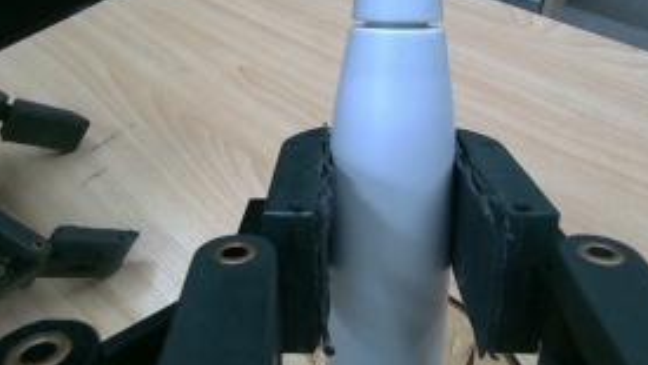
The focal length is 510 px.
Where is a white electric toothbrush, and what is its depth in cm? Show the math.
Pixel: (392, 118)
Edge pixels: (333, 137), (453, 140)
Span in the image = √((453 − 333)² + (140 − 137)²) = 120 px
Real span ≈ 2.2 cm
Depth = focal length × real span ÷ span in the image = 510 × 2.2 ÷ 120 = 9.3 cm
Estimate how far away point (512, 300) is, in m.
0.076
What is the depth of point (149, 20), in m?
0.404
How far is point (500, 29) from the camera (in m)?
0.376
